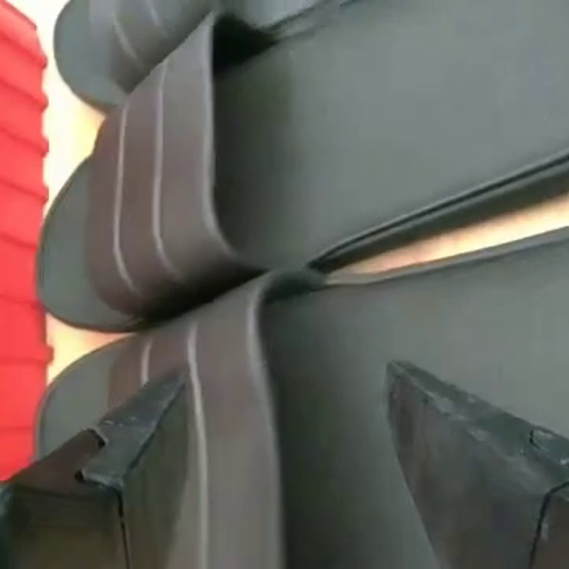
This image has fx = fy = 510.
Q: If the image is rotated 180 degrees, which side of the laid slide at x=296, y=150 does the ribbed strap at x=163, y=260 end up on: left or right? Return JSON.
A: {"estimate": "right"}
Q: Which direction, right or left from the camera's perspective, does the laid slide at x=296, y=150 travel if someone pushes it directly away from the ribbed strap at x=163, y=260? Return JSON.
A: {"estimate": "right"}
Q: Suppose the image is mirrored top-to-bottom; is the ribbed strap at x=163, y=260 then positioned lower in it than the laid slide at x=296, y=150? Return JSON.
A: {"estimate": "no"}
